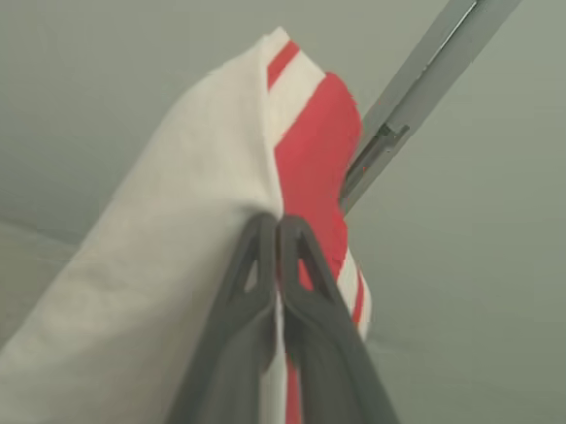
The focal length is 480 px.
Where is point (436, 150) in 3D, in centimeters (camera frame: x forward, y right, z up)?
(63.0, 20.3, 8.1)

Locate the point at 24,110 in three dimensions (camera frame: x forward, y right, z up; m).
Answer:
(0.520, -0.285, 0.112)

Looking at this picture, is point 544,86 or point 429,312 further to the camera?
point 429,312

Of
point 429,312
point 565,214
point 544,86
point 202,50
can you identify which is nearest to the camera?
point 202,50

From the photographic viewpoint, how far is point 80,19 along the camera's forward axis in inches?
18.51

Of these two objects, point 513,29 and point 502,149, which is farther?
point 502,149

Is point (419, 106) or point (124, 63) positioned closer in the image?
point (124, 63)

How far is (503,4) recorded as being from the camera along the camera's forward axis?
522mm

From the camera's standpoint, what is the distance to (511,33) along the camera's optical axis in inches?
21.34

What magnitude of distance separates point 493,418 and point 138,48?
1.682 ft

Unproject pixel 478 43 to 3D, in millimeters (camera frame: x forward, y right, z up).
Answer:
(546, 227, 197)

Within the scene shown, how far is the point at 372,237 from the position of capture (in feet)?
2.34

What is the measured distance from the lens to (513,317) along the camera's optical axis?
85.5 cm

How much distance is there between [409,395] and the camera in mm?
418

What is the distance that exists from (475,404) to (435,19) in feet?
1.33

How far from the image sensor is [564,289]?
0.82 m

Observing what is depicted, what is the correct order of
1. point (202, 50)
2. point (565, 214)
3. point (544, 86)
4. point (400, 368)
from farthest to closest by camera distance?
point (565, 214), point (544, 86), point (202, 50), point (400, 368)

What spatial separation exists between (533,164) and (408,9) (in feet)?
0.99

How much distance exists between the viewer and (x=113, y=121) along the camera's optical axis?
542mm

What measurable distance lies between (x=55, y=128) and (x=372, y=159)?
38.8cm

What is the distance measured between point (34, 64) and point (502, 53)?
1.721 feet

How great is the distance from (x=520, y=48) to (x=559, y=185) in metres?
0.24

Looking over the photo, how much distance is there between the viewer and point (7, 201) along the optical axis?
1.924ft
